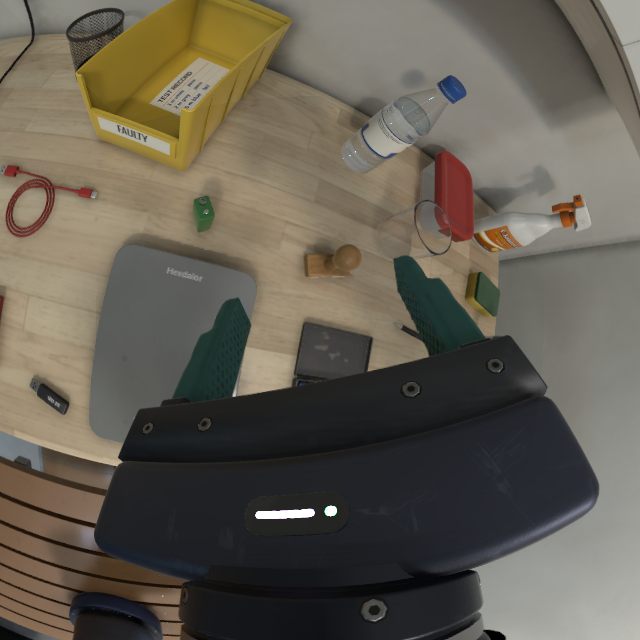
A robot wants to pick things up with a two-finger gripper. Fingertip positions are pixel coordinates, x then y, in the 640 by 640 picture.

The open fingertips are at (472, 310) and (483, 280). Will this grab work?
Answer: Yes

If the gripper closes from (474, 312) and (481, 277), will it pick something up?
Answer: Yes

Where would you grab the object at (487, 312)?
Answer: [[469, 267], [470, 310]]

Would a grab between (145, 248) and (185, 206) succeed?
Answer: No

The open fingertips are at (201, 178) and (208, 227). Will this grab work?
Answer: No

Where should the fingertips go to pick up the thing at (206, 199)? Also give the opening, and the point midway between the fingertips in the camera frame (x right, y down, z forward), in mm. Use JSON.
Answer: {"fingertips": [[185, 222], [218, 212]], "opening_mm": 40, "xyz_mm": [-133, -116, 289]}

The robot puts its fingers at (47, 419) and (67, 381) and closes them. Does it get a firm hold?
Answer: Yes

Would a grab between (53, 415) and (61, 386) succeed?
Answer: Yes

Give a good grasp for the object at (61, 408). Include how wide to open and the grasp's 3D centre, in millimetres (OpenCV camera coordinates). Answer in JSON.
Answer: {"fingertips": [[46, 412], [55, 380]], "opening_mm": 44, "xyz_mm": [-309, 88, 215]}

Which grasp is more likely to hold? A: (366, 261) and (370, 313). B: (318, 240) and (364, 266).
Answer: B

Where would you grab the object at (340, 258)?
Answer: [[339, 240], [342, 282]]

